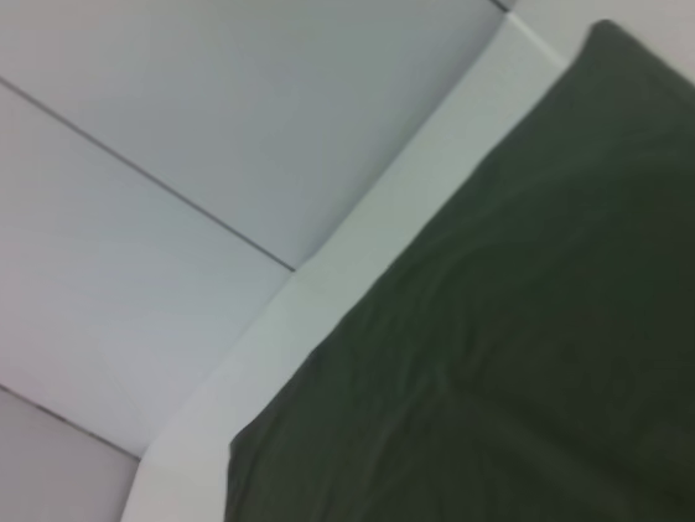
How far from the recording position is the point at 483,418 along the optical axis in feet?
1.413

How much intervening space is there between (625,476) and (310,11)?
24.38 inches

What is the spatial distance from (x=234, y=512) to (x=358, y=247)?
294 millimetres

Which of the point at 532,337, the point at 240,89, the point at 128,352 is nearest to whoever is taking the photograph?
the point at 532,337

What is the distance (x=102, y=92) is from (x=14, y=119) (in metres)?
0.108

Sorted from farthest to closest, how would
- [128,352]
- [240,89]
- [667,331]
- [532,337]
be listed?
[128,352] > [240,89] > [532,337] > [667,331]

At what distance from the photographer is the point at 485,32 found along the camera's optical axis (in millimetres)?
816

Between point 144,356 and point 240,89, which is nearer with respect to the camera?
point 240,89

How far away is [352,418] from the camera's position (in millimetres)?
576

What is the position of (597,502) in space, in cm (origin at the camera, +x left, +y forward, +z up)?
(-10.7, 32.6, -10.3)

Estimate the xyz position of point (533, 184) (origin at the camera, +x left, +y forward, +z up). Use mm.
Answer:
(-132, 533, 55)

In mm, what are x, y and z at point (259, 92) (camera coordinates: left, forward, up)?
(99, 844, 190)

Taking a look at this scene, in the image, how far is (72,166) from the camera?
884mm

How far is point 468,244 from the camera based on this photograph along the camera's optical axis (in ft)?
1.868

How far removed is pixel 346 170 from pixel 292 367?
257mm

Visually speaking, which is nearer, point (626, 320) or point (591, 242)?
point (626, 320)

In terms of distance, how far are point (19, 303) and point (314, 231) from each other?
39.6cm

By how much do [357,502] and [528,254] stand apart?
198 mm

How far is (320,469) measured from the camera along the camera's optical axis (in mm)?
575

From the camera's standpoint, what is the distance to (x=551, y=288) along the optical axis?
44.5 cm

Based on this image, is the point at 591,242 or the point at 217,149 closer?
the point at 591,242

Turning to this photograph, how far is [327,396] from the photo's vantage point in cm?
64.2

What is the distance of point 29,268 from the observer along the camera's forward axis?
37.47 inches
